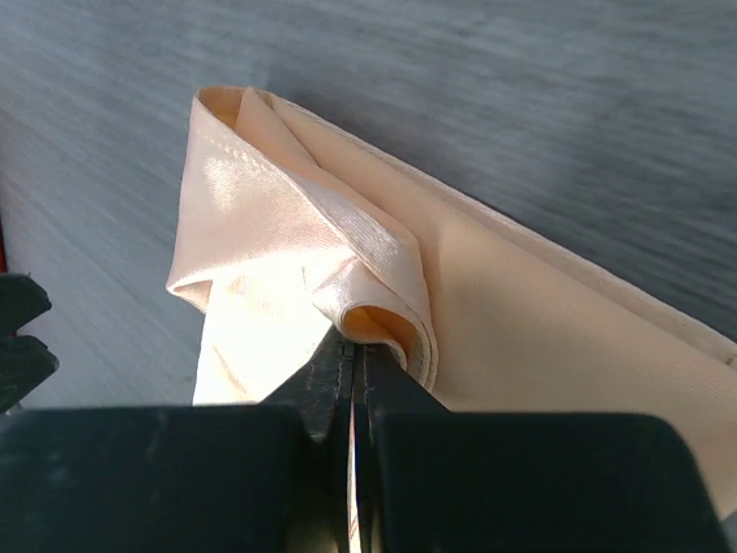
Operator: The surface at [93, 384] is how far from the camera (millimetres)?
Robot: 322 millimetres
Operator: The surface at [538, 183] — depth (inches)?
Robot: 4.4 inches
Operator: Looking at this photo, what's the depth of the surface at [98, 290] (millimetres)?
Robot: 281 millimetres
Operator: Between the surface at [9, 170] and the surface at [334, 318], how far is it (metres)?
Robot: 0.322 metres
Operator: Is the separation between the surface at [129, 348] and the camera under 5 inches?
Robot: Nope
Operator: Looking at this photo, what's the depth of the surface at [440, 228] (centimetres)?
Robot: 12.0 centimetres
